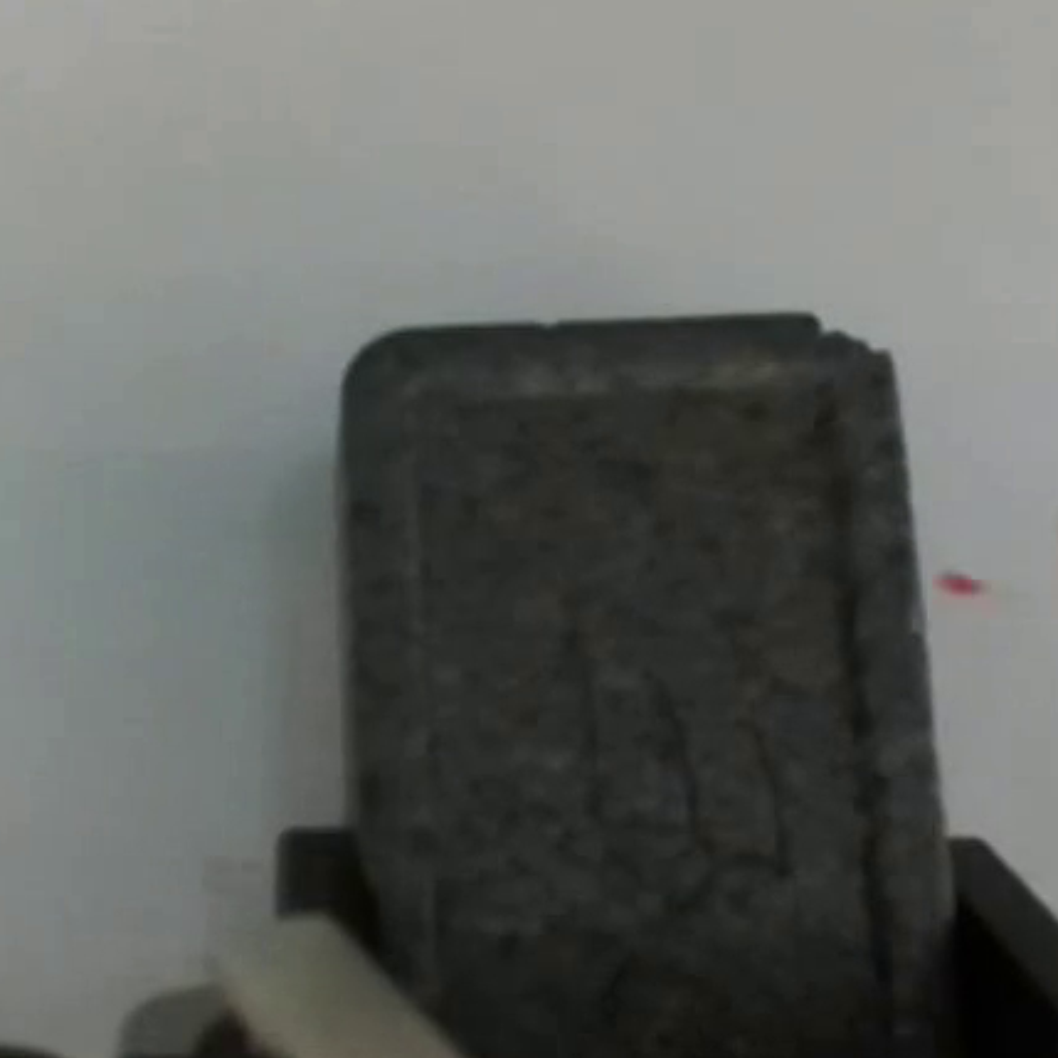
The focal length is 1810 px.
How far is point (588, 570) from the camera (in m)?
0.157
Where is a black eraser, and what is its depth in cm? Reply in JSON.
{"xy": [635, 632], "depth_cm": 15.5}
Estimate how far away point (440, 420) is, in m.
0.159
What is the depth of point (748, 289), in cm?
20.1
